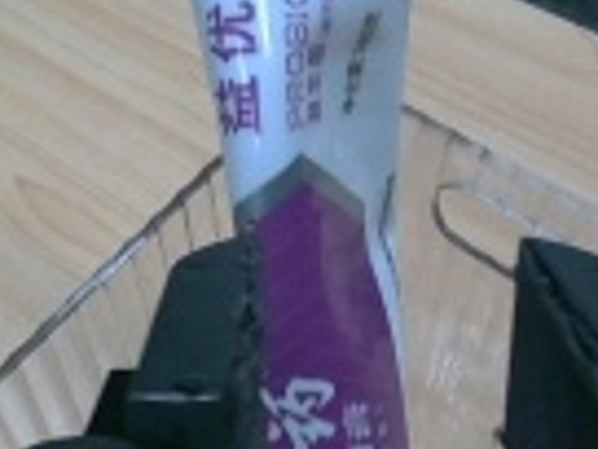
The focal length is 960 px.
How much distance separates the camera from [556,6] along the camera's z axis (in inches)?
51.76

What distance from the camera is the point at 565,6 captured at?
131.5 centimetres

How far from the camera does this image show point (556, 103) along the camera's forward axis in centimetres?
33.1

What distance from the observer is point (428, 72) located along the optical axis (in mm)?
341

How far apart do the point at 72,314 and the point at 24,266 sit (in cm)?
14.9

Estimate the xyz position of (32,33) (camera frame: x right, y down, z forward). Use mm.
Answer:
(-98, -70, 354)

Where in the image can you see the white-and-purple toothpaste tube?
(314,275)

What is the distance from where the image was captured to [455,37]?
0.35 metres

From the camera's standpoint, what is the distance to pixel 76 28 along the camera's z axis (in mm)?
356

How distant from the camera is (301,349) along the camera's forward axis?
12.1 cm

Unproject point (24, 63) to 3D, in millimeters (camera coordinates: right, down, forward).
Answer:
(-98, -57, 342)

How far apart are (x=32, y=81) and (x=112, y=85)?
2.8 cm

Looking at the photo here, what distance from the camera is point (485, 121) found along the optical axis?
1.067 ft
